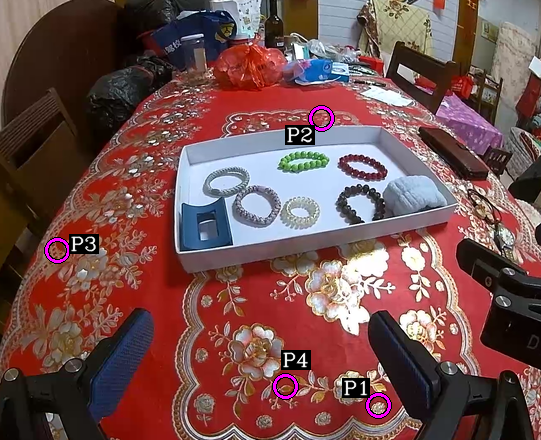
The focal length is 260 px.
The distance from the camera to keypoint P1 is 0.151 metres.
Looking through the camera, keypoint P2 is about 0.503 metres away.
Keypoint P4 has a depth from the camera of 0.169 metres.
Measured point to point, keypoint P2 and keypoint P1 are 0.500 metres apart.
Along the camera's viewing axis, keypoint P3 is 0.270 metres out.
